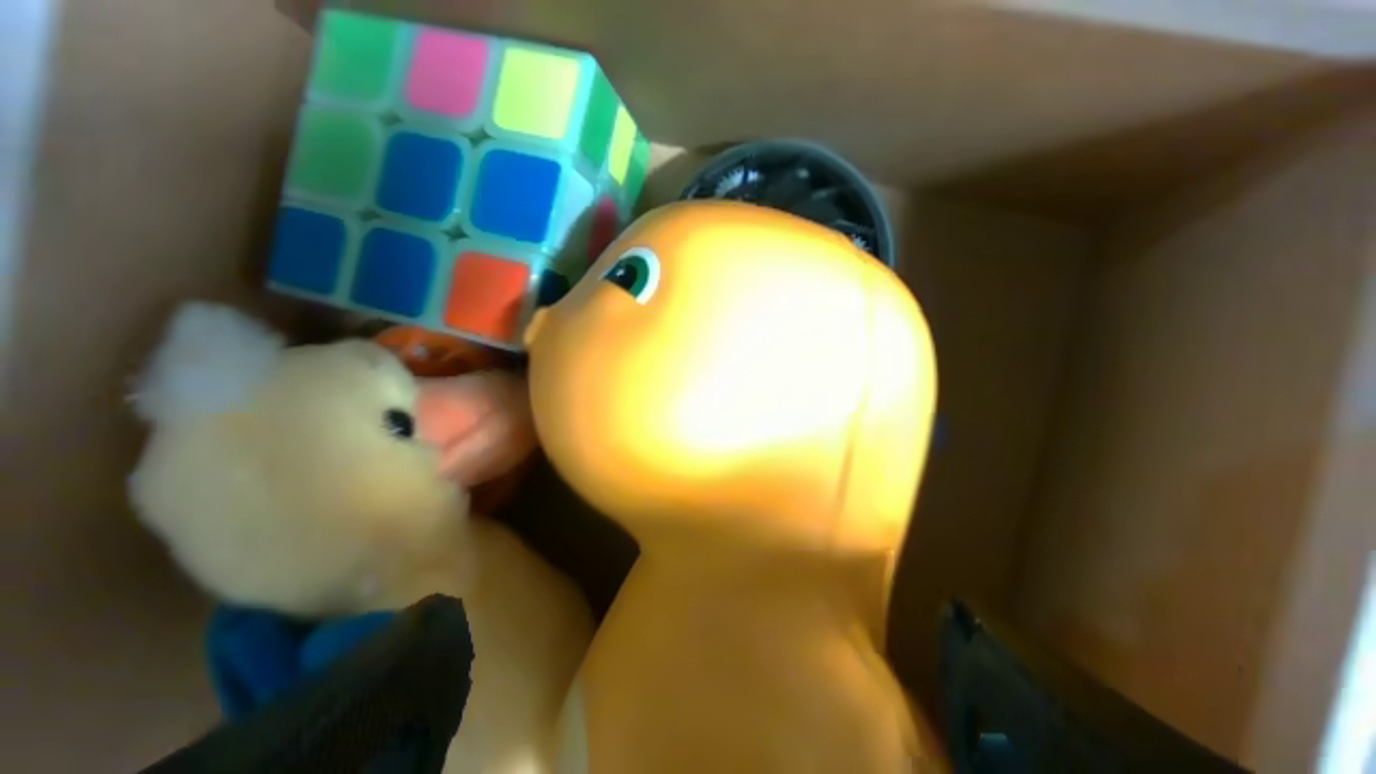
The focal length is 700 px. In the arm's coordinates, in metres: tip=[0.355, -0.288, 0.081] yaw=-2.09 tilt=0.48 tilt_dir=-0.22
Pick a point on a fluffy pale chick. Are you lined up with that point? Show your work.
Fluffy pale chick: at (291, 474)
Going straight down, the gripper lands at: (692, 619)
Offset right in the picture: about -0.071 m
Offset up in the picture: about 0.018 m
Picture right, in the arm's axes = (cos(yaw), sin(yaw)) = (cos(-2.09), sin(-2.09)) = (-0.496, -0.868)
Picture up, in the arm's axes = (-sin(yaw), cos(yaw)) = (0.868, -0.496)
Move = offset right * picture right + offset up * picture up = -0.071 * (-0.496, -0.868) + 0.018 * (0.868, -0.496) = (0.051, 0.053) m
Goal = tip + move = (0.355, -0.288) + (0.051, 0.053) = (0.406, -0.235) m
Length of the move = sqrt(0.051^2 + 0.053^2) = 0.074 m
Lined up (within 0.02 m)? 0.074 >= 0.02, so no
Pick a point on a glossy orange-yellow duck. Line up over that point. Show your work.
Glossy orange-yellow duck: at (751, 431)
Going straight down, the gripper lands at: (692, 619)
Offset right in the picture: about 0.007 m
Offset up in the picture: about 0.027 m
Picture right, in the arm's axes = (cos(yaw), sin(yaw)) = (cos(-2.09), sin(-2.09)) = (-0.496, -0.868)
Picture up, in the arm's axes = (-sin(yaw), cos(yaw)) = (0.868, -0.496)
Move = offset right * picture right + offset up * picture up = 0.007 * (-0.496, -0.868) + 0.027 * (0.868, -0.496) = (0.020, -0.019) m
Goal = tip + move = (0.355, -0.288) + (0.020, -0.019) = (0.375, -0.307) m
Length of the move = sqrt(0.020^2 + (-0.019)^2) = 0.028 m
Lined up before the move (within 0.02 m)? 0.028 >= 0.02, so no
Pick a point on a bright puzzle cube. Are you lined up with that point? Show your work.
Bright puzzle cube: at (450, 183)
Going straight down, the gripper lands at: (692, 619)
Offset right in the picture: about -0.050 m
Offset up in the picture: about 0.071 m
Picture right, in the arm's axes = (cos(yaw), sin(yaw)) = (cos(-2.09), sin(-2.09)) = (-0.496, -0.868)
Picture up, in the arm's axes = (-sin(yaw), cos(yaw)) = (0.868, -0.496)
Move = offset right * picture right + offset up * picture up = -0.050 * (-0.496, -0.868) + 0.071 * (0.868, -0.496) = (0.086, 0.008) m
Goal = tip + move = (0.355, -0.288) + (0.086, 0.008) = (0.441, -0.280) m
Length of the move = sqrt(0.086^2 + 0.008^2) = 0.086 m
Lined up (within 0.02 m)? 0.086 >= 0.02, so no
